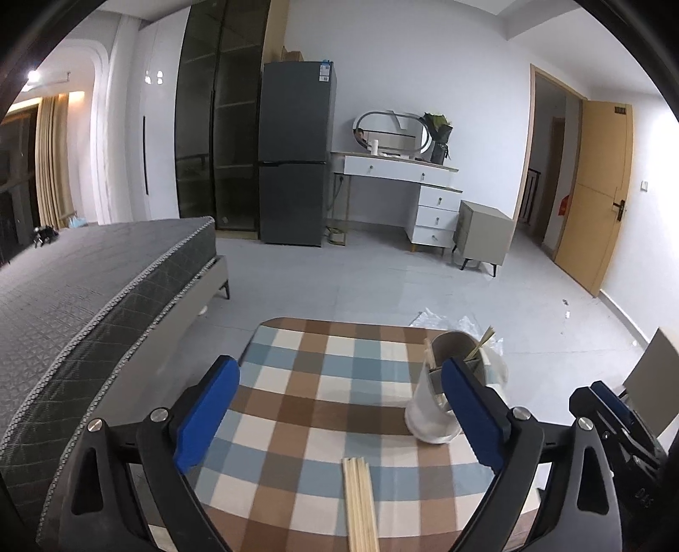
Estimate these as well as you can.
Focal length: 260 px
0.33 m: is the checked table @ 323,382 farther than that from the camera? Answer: yes
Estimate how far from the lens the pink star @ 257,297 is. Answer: No pink star in view, so I can't say.
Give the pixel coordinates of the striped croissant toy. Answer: There isn't a striped croissant toy in this view.
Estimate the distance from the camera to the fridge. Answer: 1.59 m
